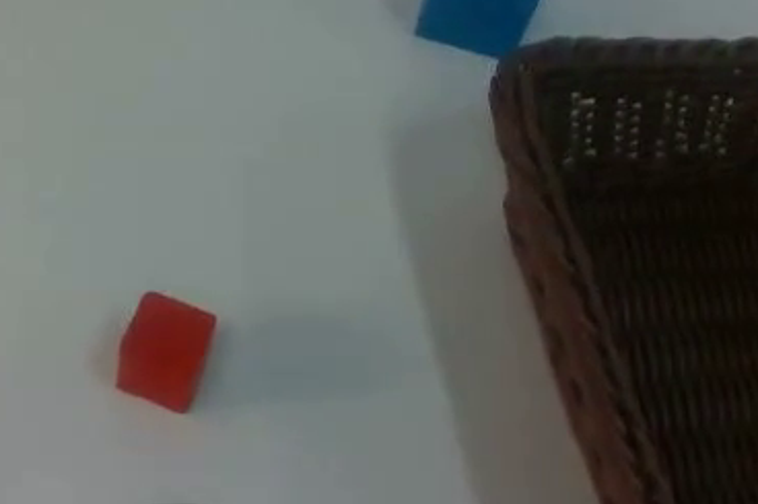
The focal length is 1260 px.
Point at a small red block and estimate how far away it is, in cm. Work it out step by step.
Position in the image: (167, 348)
Edges: (146, 399), (183, 301)
Size in the image = √((183 − 146)² + (399 − 301)²) = 105 px
True size ≈ 3.9 cm
Distance from the camera = focal length × true size ÷ size in the image = 1260 × 3.9 ÷ 105 = 46.8 cm
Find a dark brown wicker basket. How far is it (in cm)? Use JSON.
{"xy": [732, 348], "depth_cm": 50.9}
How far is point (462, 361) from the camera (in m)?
0.500
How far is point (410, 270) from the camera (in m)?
0.524
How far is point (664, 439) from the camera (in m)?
0.479
